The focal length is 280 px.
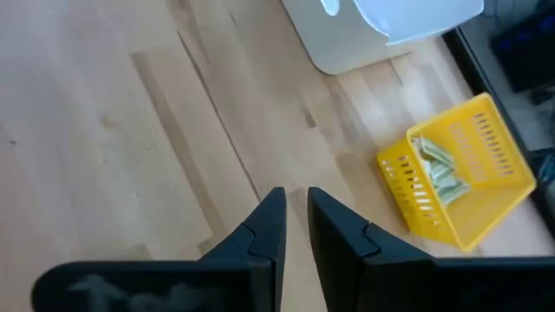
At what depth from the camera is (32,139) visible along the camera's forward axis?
0.180 metres

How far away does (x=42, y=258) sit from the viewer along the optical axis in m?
0.167

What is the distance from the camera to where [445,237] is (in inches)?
9.54

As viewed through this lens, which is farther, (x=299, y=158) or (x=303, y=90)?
(x=303, y=90)

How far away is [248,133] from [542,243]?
16.48 inches

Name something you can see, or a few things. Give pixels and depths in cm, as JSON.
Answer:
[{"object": "yellow bin", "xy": [512, 185], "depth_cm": 30.7}]

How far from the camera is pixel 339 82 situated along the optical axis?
0.983 feet

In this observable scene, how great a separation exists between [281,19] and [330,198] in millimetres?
249

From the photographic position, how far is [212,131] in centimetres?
23.0

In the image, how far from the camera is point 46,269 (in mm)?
167

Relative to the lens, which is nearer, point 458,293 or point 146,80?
point 458,293

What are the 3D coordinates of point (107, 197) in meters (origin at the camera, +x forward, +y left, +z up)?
(0.189, 0.114, -0.028)

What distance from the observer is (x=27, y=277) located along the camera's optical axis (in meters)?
0.163

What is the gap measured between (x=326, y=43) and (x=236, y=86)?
0.304ft

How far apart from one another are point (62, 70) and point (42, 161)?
0.066 meters

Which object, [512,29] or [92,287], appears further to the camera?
[512,29]

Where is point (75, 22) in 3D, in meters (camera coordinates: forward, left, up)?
(0.209, 0.149, 0.100)

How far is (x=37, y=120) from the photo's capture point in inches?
7.24
